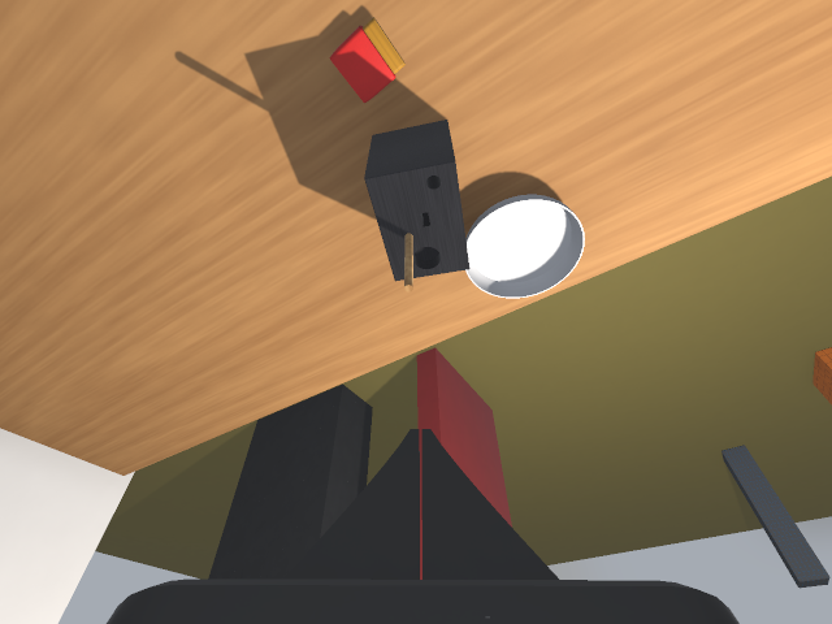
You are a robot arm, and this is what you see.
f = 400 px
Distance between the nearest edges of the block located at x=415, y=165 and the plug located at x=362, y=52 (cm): 2
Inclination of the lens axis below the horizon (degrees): 46
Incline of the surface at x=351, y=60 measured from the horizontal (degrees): 0
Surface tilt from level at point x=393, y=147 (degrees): 90
